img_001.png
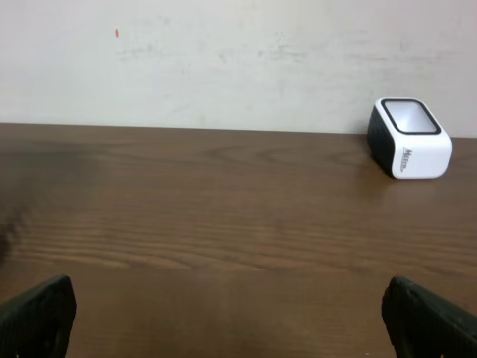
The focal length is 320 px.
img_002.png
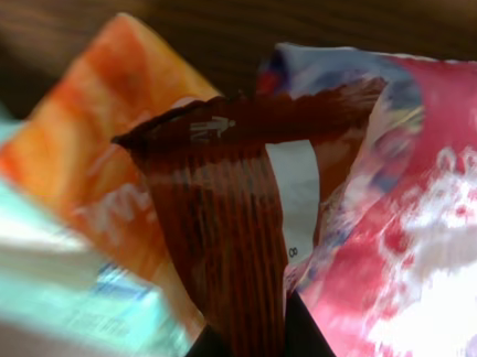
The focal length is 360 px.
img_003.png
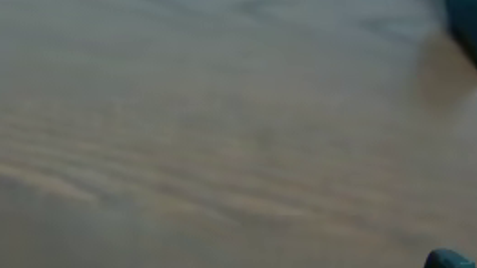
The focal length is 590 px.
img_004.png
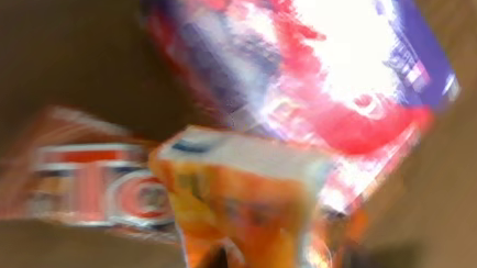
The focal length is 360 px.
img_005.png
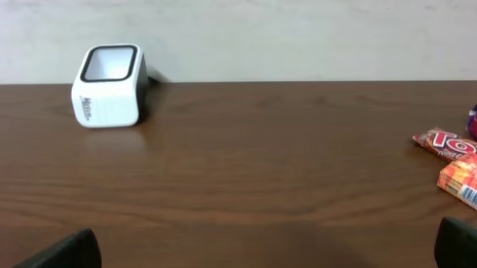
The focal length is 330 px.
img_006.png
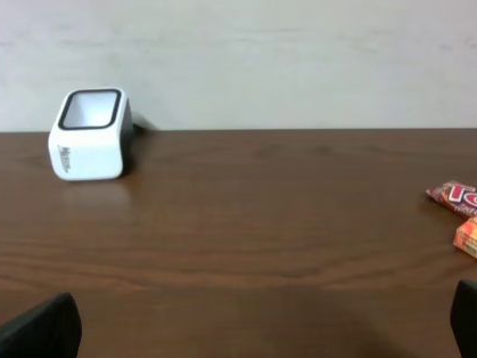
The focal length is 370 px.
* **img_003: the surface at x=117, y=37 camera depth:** 44.1 cm
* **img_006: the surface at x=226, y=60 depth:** 55.9 cm
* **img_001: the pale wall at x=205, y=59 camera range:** 54.2 cm
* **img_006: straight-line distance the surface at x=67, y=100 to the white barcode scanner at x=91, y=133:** 8.6 cm
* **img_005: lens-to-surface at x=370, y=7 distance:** 53.2 cm
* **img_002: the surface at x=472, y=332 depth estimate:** 10.1 cm
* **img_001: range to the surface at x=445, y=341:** 7.1 cm
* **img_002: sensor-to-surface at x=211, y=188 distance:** 6.8 cm
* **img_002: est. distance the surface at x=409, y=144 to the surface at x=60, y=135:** 10.3 cm
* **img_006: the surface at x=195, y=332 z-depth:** 28.4 cm
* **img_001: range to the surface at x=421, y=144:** 45.4 cm
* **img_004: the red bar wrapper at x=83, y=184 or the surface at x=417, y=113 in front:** the red bar wrapper at x=83, y=184
